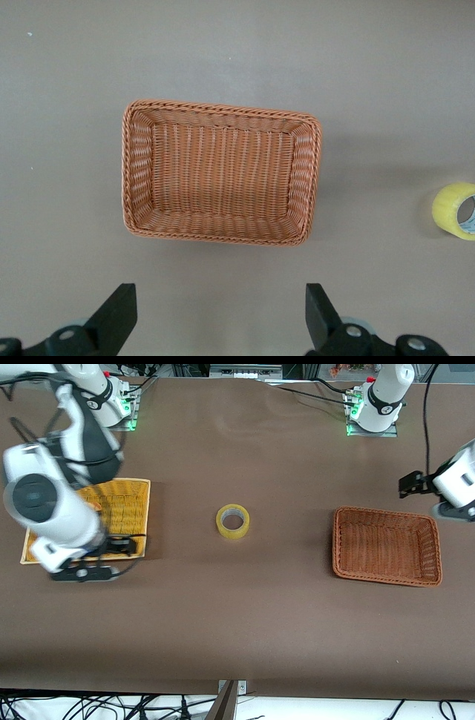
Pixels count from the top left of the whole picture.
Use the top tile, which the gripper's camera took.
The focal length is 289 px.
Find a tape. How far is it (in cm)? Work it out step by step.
Pixel: (451, 210)
Edges: (453, 183), (453, 234)
Size in the image = 234 − 183 = 51 px
Actual size ≈ 10.3 cm
Depth = focal length × actual size / size in the image = 289 × 10.3 / 51 = 58.4 cm
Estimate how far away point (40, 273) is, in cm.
59.1
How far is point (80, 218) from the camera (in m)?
0.573
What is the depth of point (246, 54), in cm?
52.9
